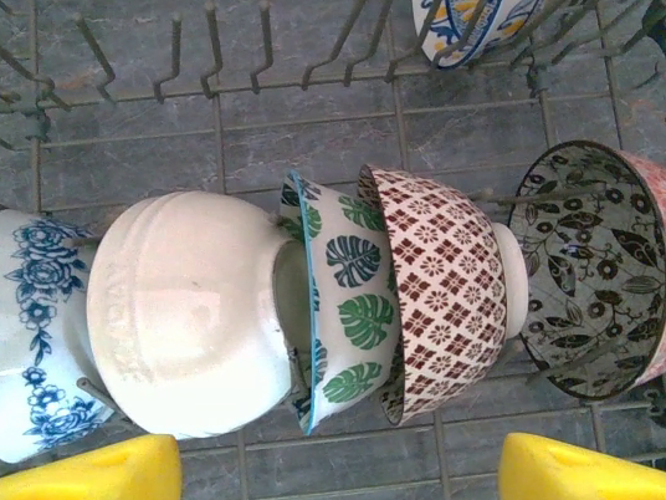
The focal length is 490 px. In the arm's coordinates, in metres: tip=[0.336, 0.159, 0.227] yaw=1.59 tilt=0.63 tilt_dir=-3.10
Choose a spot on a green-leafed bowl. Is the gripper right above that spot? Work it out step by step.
Green-leafed bowl: pixel (348, 315)
Where the gripper would land: (345, 406)
Gap right in the picture ~ 0.002 m
Gap up in the picture ~ 0.035 m
Picture right, in the arm's axes = (cos(yaw), sin(yaw)) = (cos(1.59), sin(1.59)) = (-0.019, 1.000)
Picture up, in the arm's axes = (-sin(yaw), cos(yaw)) = (-1.000, -0.019)
Move = gap right * picture right + gap up * picture up = 0.002 * (-0.019, 1.000) + 0.035 * (-1.000, -0.019) = (-0.035, 0.001) m
Target = tip + move = (0.336, 0.159) + (-0.035, 0.001) = (0.301, 0.160) m
Distance to move = sqrt((-0.035)**2 + 0.001**2) = 0.035 m
Lined up (within 0.02 m)? 0.035 >= 0.02, so no
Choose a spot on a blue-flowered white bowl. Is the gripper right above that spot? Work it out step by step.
Blue-flowered white bowl: pixel (24, 341)
Where the gripper would land: (345, 406)
Gap right in the picture ~ -0.122 m
Gap up in the picture ~ 0.025 m
Picture right, in the arm's axes = (cos(yaw), sin(yaw)) = (cos(1.59), sin(1.59)) = (-0.019, 1.000)
Picture up, in the arm's axes = (-sin(yaw), cos(yaw)) = (-1.000, -0.019)
Move = gap right * picture right + gap up * picture up = -0.122 * (-0.019, 1.000) + 0.025 * (-1.000, -0.019) = (-0.023, -0.122) m
Target = tip + move = (0.336, 0.159) + (-0.023, -0.122) = (0.313, 0.037) m
Distance to move = sqrt((-0.023)**2 + (-0.122)**2) = 0.124 m
Lined up (within 0.02 m)? 0.124 >= 0.02, so no
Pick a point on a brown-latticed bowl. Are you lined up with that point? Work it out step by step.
Brown-latticed bowl: pixel (440, 304)
Where the gripper would land: (345, 406)
Gap right in the picture ~ 0.034 m
Gap up in the picture ~ 0.038 m
Picture right, in the arm's axes = (cos(yaw), sin(yaw)) = (cos(1.59), sin(1.59)) = (-0.019, 1.000)
Picture up, in the arm's axes = (-sin(yaw), cos(yaw)) = (-1.000, -0.019)
Move = gap right * picture right + gap up * picture up = 0.034 * (-0.019, 1.000) + 0.038 * (-1.000, -0.019) = (-0.039, 0.033) m
Target = tip + move = (0.336, 0.159) + (-0.039, 0.033) = (0.297, 0.192) m
Distance to move = sqrt((-0.039)**2 + 0.033**2) = 0.051 m
Lined up (within 0.02 m)? 0.051 >= 0.02, so no
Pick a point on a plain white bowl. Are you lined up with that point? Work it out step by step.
Plain white bowl: pixel (191, 330)
Where the gripper would land: (345, 406)
Gap right in the picture ~ -0.056 m
Gap up in the picture ~ 0.030 m
Picture right, in the arm's axes = (cos(yaw), sin(yaw)) = (cos(1.59), sin(1.59)) = (-0.019, 1.000)
Picture up, in the arm's axes = (-sin(yaw), cos(yaw)) = (-1.000, -0.019)
Move = gap right * picture right + gap up * picture up = -0.056 * (-0.019, 1.000) + 0.030 * (-1.000, -0.019) = (-0.029, -0.057) m
Target = tip + move = (0.336, 0.159) + (-0.029, -0.057) = (0.307, 0.102) m
Distance to move = sqrt((-0.029)**2 + (-0.057)**2) = 0.064 m
Lined up (within 0.02 m)? 0.064 >= 0.02, so no
